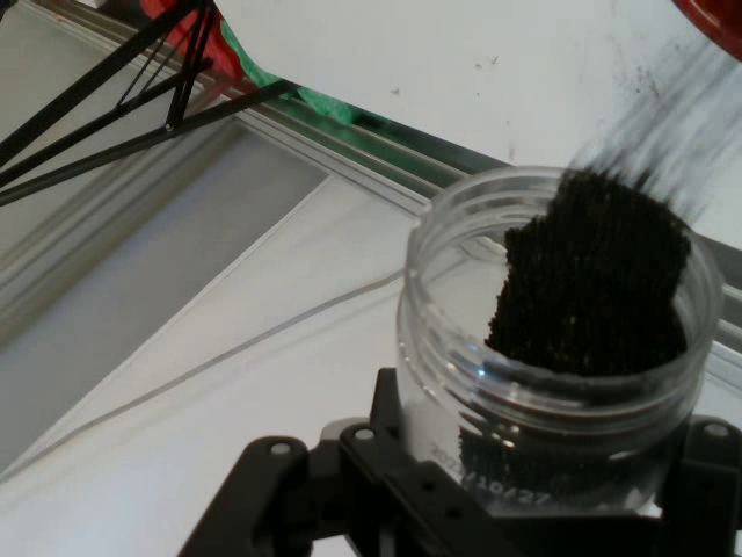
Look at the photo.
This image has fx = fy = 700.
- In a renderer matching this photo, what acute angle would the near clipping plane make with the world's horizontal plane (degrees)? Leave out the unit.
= 79
